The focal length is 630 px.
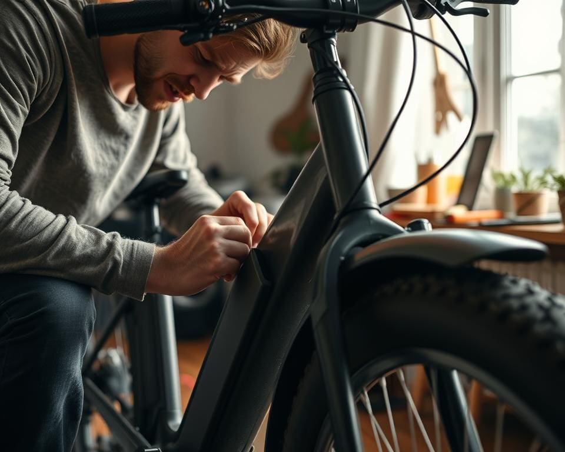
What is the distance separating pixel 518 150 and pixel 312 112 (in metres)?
1.45

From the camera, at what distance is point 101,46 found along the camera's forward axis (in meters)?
1.04

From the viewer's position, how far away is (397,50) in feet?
7.90

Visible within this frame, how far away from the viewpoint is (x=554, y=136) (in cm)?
208

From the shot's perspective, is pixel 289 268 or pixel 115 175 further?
pixel 115 175

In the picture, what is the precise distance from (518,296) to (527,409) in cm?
8

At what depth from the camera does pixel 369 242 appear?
61 centimetres

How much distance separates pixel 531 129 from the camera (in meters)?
2.16

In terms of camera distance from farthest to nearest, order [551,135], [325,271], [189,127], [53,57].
[189,127]
[551,135]
[53,57]
[325,271]

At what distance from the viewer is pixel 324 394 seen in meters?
0.62

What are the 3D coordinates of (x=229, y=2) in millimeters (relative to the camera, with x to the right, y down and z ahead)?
(-54, -225, 634)

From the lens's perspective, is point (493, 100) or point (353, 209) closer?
point (353, 209)

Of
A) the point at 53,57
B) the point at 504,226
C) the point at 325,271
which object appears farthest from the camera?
the point at 504,226

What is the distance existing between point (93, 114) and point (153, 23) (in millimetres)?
509

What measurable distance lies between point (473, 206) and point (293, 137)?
1.50 metres

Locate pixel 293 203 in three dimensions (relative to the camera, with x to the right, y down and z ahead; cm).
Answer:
(1, -3, 74)

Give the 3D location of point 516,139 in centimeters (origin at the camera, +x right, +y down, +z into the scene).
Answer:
(83, -31, 223)

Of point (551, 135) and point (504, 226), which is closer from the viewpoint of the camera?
point (504, 226)

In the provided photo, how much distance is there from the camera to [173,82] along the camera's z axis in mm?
1018

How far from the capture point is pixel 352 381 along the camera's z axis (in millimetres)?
607

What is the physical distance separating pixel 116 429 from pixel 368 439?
56cm

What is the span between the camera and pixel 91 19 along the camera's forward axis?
0.60m

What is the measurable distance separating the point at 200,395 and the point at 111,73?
57cm
